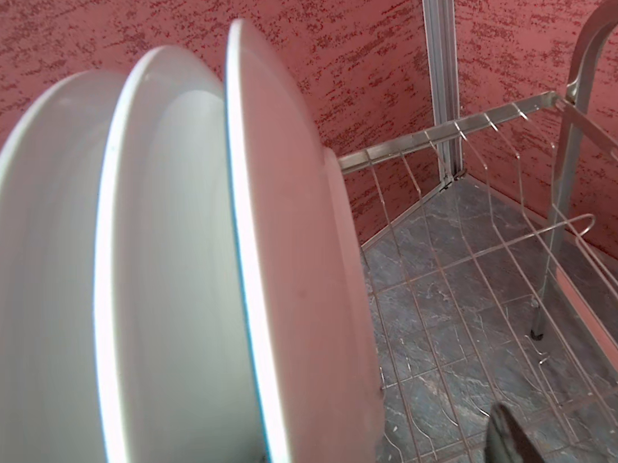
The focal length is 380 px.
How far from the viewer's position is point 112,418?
0.074m

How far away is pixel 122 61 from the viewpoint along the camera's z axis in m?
0.409

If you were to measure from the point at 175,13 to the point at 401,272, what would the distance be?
1.405 ft

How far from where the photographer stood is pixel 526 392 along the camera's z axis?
0.420m

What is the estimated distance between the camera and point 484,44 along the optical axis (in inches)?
19.79

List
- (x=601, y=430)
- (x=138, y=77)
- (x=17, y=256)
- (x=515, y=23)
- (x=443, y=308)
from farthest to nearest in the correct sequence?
(x=443, y=308)
(x=515, y=23)
(x=601, y=430)
(x=138, y=77)
(x=17, y=256)

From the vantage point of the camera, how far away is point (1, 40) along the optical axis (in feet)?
1.212

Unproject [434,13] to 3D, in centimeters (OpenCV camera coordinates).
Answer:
(18.6, -30.2, 52.3)

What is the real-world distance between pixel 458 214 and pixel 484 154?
11.3cm

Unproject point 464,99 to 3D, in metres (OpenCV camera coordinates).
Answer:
(0.267, -0.213, 0.601)

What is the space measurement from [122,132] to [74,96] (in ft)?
0.112

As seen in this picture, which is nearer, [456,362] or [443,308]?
[456,362]

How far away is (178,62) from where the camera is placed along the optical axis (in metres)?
0.129

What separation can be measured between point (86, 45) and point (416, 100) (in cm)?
44.1

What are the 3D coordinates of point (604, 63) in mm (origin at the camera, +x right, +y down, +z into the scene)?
(332, -179, 360)

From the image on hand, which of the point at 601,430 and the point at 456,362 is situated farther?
the point at 456,362

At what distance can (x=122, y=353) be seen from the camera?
0.078 metres

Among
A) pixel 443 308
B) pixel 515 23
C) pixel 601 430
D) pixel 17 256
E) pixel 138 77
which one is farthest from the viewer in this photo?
pixel 443 308

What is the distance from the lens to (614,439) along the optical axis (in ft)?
1.171

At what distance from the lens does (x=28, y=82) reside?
39.0 cm

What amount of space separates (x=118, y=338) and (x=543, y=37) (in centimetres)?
52.5

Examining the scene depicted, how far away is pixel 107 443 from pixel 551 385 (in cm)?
49.1

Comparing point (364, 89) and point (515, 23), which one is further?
point (364, 89)
